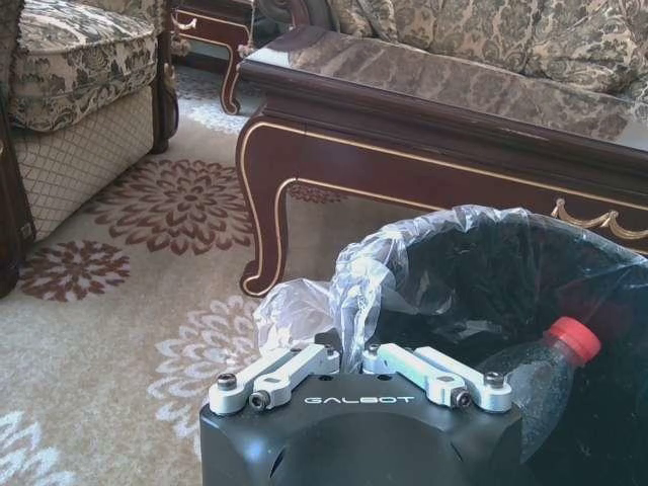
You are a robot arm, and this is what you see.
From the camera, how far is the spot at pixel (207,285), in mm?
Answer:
approximately 895 mm
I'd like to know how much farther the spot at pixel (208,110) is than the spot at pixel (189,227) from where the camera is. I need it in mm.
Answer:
approximately 788 mm
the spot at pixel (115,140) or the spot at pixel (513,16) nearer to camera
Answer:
the spot at pixel (115,140)
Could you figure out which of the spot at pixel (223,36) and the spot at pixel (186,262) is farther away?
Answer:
the spot at pixel (223,36)
